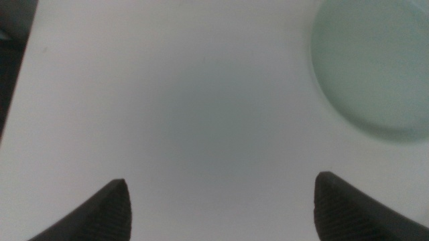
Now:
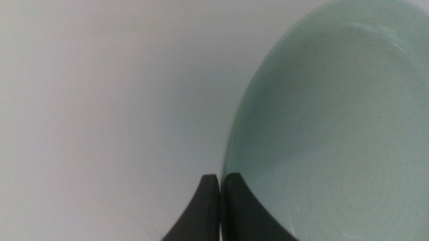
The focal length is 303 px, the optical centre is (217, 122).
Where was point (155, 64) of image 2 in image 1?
[378, 89]
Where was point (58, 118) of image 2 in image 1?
[303, 108]
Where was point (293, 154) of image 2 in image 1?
out of view
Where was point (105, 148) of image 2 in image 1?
[328, 141]
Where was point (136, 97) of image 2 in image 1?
[359, 110]
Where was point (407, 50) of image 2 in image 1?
out of view
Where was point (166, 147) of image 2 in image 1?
[372, 155]
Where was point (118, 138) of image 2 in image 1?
[339, 136]
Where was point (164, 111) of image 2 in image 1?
[377, 127]
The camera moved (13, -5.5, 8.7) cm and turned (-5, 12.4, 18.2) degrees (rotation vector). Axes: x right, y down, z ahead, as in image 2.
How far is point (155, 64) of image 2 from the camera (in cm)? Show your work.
Same point in image 1: (378, 89)
Lens distortion: small
With the camera's turn undone = (378, 89) rotated by (5, -12.4, -18.2) degrees = (284, 30)
Disparity in x = 284 - 155 = 129 px
Pixels from centre = 284 - 217 = 67 px
Depth = (focal length * move right - pixels from centre * move ahead) / disparity = (303 * 13 - 67 * 8.7) / 129 = (3939 - 582.9) / 129 = 3356.1 / 129 = 26.0 cm
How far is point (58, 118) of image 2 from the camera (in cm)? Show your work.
Same point in image 1: (303, 108)
Lens distortion: small
With the camera's turn undone = (303, 108) rotated by (5, -12.4, -18.2) degrees = (224, 67)
Disparity in x = 224 - 58 = 166 px
Pixels from centre = 224 - 217 = 7 px
Depth = (focal length * move right - pixels from centre * move ahead) / disparity = (303 * 13 - 7 * 8.7) / 166 = (3939 - 60.9) / 166 = 3878.1 / 166 = 23.4 cm
